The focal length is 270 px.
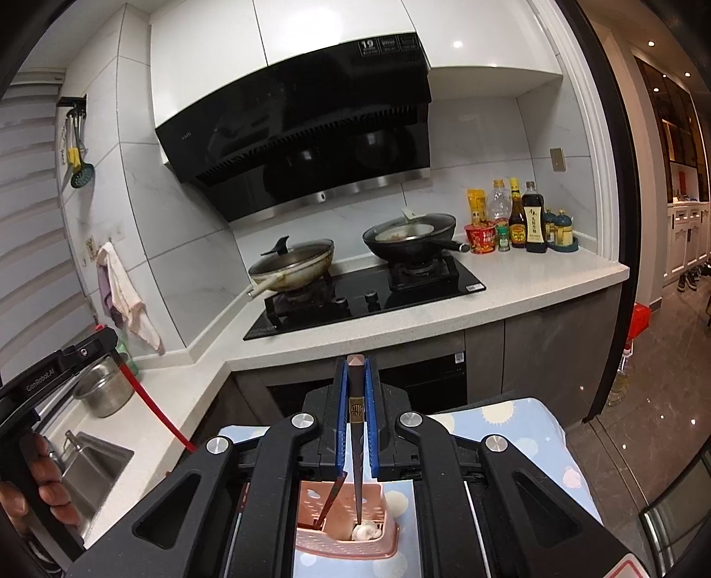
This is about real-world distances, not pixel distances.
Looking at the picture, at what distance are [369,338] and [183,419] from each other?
505 mm

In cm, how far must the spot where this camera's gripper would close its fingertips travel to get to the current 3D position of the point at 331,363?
61.4

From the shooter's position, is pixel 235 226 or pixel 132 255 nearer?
pixel 132 255

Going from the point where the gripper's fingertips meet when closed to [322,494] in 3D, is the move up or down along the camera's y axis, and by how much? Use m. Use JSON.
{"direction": "down", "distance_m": 0.196}

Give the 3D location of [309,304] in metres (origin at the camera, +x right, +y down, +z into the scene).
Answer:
(-0.160, 0.020, 0.928)

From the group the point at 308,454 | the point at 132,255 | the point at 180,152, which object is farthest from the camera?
the point at 180,152

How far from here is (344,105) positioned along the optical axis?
2.214 feet

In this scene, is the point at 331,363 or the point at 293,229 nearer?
the point at 331,363

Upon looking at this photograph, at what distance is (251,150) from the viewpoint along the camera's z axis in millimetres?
782

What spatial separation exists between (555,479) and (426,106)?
1.000 metres

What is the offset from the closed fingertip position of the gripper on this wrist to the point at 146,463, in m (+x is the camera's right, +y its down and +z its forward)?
(-0.446, 0.312, 0.244)

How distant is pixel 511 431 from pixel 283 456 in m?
0.455

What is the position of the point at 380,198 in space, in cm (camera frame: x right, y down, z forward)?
(9.9, -42.5, 110.9)

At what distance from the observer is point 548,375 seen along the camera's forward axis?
73.7 cm

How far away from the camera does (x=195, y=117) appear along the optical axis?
622 mm

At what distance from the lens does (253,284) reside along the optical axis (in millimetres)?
1270

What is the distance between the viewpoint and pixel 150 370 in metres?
0.778

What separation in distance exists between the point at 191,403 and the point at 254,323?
40.0 cm

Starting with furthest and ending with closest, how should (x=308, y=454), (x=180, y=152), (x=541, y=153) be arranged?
(x=541, y=153)
(x=180, y=152)
(x=308, y=454)

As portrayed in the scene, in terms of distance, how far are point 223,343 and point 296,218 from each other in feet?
2.028

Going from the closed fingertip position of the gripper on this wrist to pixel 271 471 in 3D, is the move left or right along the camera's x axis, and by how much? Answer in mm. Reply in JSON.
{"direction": "left", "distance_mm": 22}

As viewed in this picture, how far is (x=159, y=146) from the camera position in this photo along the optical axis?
0.681 meters

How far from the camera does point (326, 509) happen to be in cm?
23.2

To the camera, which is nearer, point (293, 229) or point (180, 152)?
point (180, 152)

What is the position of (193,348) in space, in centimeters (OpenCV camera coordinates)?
(-52.5, 15.9, 76.4)

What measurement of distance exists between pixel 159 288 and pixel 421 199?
104.2cm

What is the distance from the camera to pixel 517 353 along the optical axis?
2.306 ft
